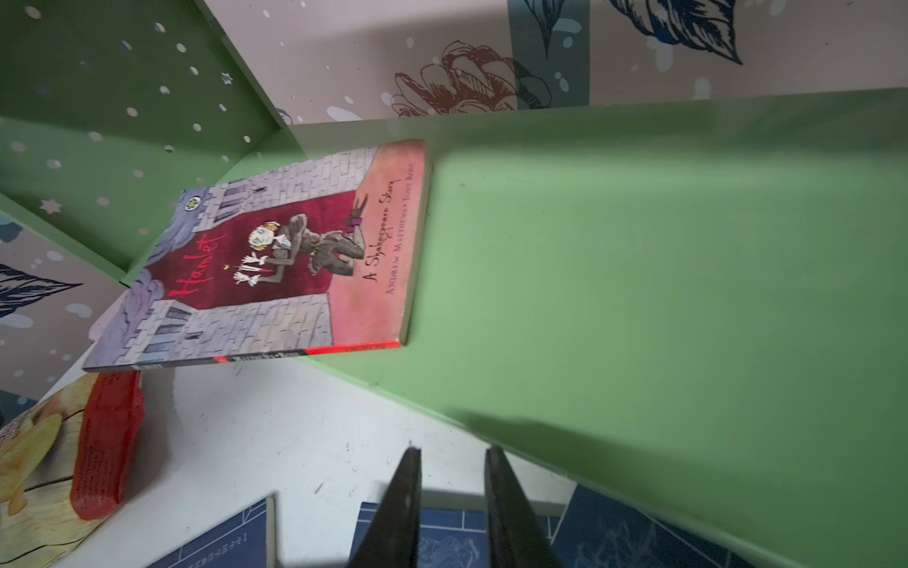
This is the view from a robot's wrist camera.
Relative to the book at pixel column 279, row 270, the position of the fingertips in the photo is lower.
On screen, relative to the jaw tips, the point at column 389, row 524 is lower.
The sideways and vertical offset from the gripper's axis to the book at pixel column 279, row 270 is 99 millimeters left and 12 millimeters up.
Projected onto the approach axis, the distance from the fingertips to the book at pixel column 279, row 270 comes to 100 millimeters.
